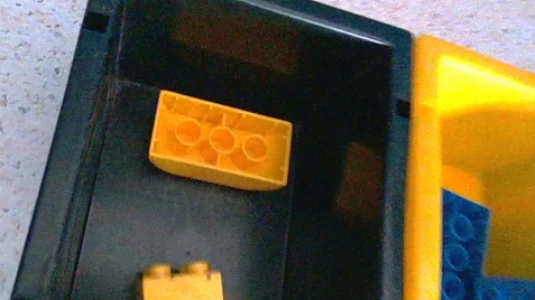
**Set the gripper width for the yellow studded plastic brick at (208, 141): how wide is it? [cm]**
approximately 3.5 centimeters

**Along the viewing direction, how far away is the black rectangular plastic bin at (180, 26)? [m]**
approximately 0.170 meters

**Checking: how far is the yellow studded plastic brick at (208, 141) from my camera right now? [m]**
approximately 0.201 meters

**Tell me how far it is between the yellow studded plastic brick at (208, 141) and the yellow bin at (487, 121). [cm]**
approximately 13.1 centimeters

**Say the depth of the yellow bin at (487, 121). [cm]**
approximately 20.2 centimeters

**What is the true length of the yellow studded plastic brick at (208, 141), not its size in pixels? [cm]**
approximately 6.3 centimeters

